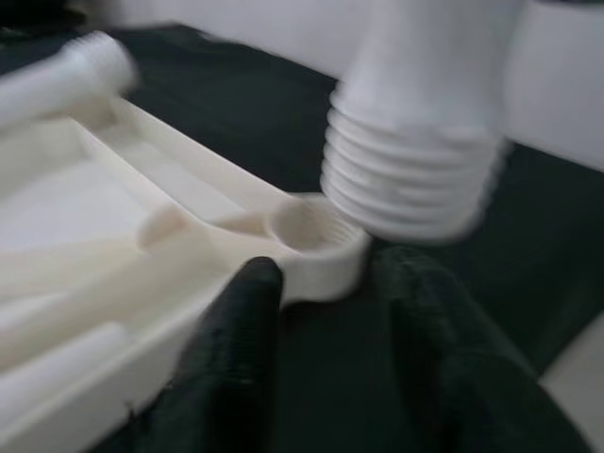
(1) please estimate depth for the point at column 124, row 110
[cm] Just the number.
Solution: 33
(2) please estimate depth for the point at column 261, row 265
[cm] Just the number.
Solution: 9
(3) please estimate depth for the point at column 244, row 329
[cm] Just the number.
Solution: 7
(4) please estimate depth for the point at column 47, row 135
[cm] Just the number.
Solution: 29
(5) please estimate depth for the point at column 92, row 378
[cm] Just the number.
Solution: 13
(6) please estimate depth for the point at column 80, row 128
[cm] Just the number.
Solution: 29
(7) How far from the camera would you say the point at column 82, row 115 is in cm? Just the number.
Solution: 31
